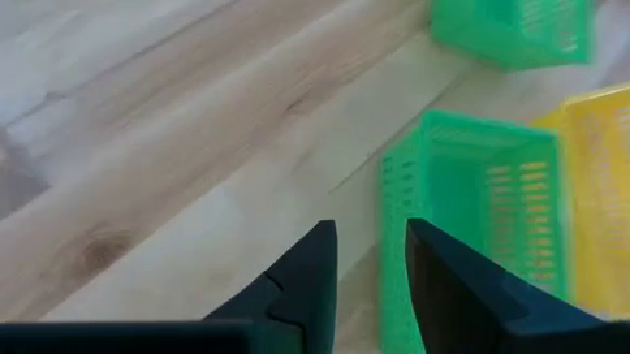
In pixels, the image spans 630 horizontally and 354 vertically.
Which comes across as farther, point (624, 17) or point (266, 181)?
point (624, 17)

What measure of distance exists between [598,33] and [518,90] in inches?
5.58

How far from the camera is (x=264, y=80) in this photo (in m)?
0.241

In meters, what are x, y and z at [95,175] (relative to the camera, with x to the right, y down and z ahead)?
(-0.103, -0.001, 0.201)

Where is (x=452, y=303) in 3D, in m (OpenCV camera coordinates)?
(0.025, 0.023, 0.075)

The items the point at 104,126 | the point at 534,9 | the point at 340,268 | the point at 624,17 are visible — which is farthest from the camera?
the point at 624,17

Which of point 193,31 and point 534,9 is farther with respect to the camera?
point 534,9

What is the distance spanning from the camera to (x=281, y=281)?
7.2 centimetres

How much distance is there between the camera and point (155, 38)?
0.218 meters

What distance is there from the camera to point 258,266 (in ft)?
0.753

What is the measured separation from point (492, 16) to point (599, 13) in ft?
0.517

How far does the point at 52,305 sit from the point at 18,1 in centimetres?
13.8

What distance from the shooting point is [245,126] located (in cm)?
23.4

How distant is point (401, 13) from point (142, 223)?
0.214m

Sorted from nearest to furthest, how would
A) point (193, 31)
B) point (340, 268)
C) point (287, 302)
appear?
point (287, 302)
point (193, 31)
point (340, 268)

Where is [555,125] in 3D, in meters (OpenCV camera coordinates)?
(0.163, -0.035, 0.277)

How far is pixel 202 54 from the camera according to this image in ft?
0.746

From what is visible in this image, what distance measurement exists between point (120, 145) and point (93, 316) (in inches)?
3.14

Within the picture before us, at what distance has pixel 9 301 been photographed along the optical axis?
183 mm

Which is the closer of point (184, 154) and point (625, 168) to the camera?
point (184, 154)

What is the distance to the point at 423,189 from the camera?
0.702 feet

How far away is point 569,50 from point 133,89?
0.291 metres

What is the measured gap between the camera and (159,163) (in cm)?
21.3
